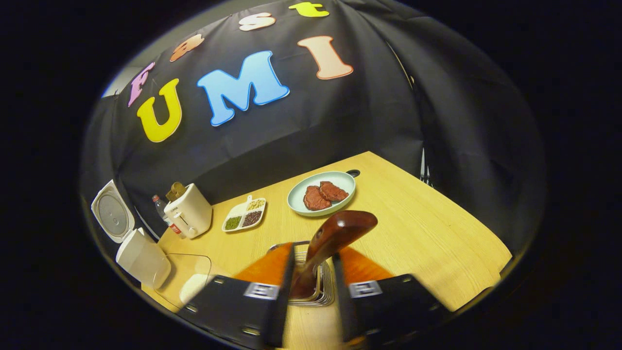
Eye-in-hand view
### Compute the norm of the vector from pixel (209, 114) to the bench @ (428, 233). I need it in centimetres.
I'd say 85.4 centimetres.

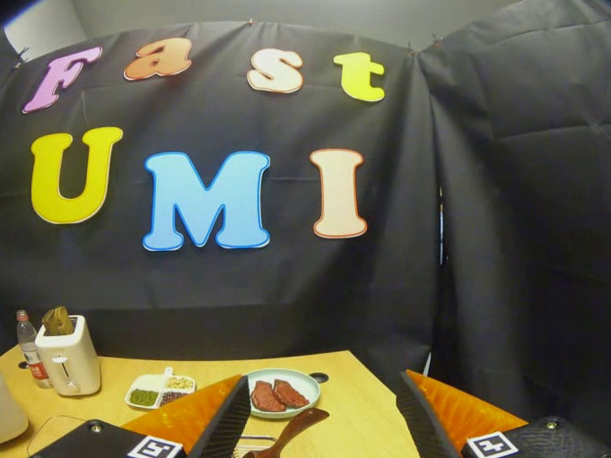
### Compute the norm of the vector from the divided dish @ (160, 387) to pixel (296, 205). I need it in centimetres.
I'd say 68.4 centimetres.

